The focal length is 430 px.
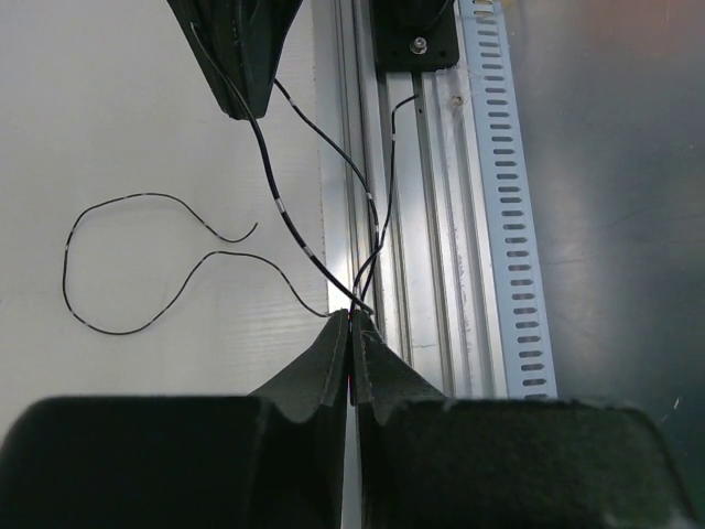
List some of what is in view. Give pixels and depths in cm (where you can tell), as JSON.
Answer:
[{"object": "metal rail", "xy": [430, 220], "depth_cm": 33.9}, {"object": "cables", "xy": [289, 220]}]

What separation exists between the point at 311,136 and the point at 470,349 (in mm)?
206

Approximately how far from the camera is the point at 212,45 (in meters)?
0.129

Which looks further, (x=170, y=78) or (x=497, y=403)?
(x=170, y=78)

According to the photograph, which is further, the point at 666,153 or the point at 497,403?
the point at 666,153

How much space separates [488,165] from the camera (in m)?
0.352

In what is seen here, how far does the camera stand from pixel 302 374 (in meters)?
0.091

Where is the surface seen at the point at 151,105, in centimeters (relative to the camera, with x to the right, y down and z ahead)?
(-15.6, -12.7, 32.8)

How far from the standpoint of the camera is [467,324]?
326 millimetres

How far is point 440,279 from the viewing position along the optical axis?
1.086 ft

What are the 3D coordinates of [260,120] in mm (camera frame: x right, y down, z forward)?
(-74, -118, 338)

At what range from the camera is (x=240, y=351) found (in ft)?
0.997

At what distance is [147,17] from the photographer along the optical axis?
1.116ft

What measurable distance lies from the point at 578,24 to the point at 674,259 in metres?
0.225

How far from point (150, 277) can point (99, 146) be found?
10.7cm

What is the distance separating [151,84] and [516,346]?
345 mm

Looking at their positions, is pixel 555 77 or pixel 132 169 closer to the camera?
pixel 132 169

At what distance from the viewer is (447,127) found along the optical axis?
35.4 cm
